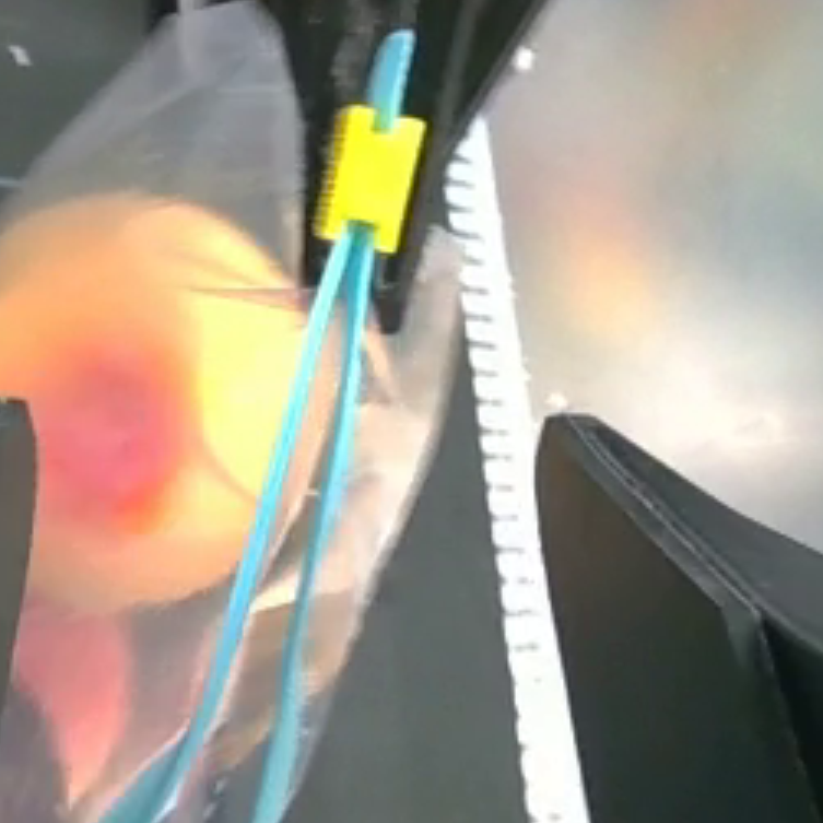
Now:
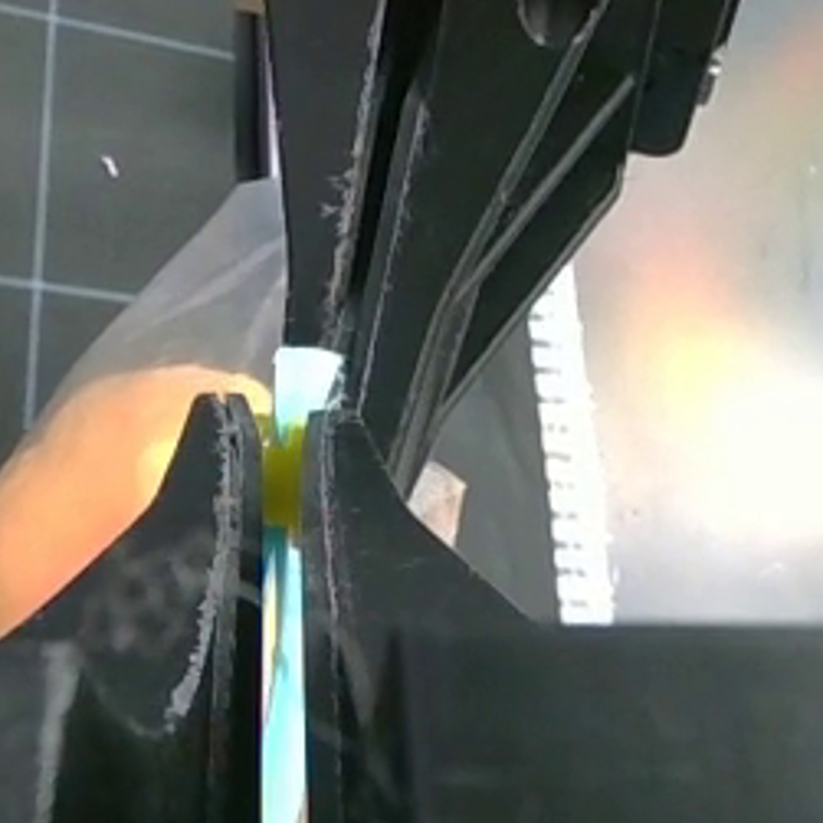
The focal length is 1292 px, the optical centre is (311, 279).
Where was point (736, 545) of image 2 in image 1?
[657, 432]
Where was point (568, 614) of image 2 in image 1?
[495, 499]
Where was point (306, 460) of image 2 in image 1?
moved
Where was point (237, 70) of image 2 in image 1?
out of view
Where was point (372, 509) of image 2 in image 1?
on the gripper
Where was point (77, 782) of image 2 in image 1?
on the gripper
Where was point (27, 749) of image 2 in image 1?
on the gripper
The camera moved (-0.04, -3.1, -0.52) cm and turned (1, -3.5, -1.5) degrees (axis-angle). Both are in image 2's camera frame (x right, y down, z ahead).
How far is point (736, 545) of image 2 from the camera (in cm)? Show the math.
Same point in image 1: (657, 432)
Lens distortion: small
Without the rotation = (657, 432) rotated by (-1, 3.5, 1.5) degrees = (739, 468)
Disparity in y = 468 - 545 = -77 px
Pixels from centre = 468 - 279 = 189 px
Depth = (focal length × move down - pixels from centre × move ahead) / disparity = (1292 × (-3.1) - 189 × (-0.52)) / (-77) = (-4005.2 - (-98.28)) / (-77) = -3906.92 / (-77) = 50.7 cm
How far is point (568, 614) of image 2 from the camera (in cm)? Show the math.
Same point in image 1: (495, 499)
Lens distortion: small
Without the rotation = (495, 499) rotated by (-1, 3.5, 1.5) degrees = (571, 531)
Disparity in y = 531 - 614 = -83 px
Pixels from centre = 531 - 279 = 252 px
Depth = (focal length × move down - pixels from centre × move ahead) / disparity = (1292 × (-3.1) - 252 × (-0.52)) / (-83) = (-4005.2 - (-131.04)) / (-83) = -3874.16 / (-83) = 46.7 cm
